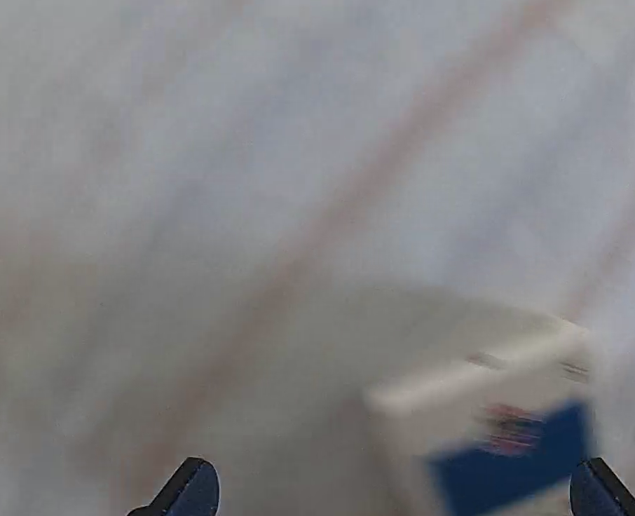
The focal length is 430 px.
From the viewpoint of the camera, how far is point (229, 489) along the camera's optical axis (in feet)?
0.49

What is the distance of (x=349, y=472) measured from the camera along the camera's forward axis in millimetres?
148

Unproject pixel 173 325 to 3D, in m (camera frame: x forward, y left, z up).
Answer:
(0.152, 0.054, -0.023)

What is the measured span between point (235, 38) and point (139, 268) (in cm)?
9.5

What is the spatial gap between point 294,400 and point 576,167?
142 mm

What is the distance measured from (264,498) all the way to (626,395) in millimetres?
161

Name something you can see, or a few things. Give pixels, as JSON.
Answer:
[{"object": "blurred blue-and-white box", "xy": [493, 483]}]

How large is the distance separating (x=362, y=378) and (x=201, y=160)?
3.90 inches

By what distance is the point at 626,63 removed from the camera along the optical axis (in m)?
0.15

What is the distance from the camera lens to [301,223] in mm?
151

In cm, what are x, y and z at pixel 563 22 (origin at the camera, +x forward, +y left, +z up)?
(14.9, -10.1, 11.2)

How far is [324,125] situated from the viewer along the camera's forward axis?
15.2cm

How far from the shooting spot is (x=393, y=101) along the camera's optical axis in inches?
5.94

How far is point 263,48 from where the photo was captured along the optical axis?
0.506 feet

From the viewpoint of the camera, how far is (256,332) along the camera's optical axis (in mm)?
150
